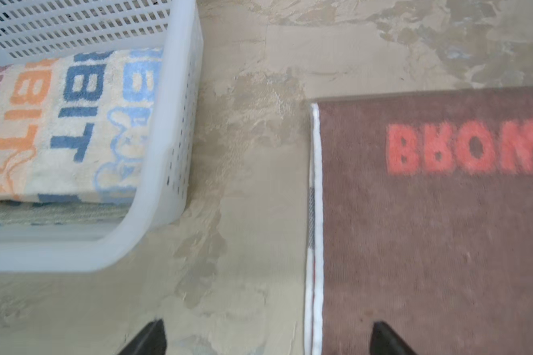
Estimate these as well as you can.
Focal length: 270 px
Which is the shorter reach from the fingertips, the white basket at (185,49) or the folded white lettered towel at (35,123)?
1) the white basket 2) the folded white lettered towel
1)
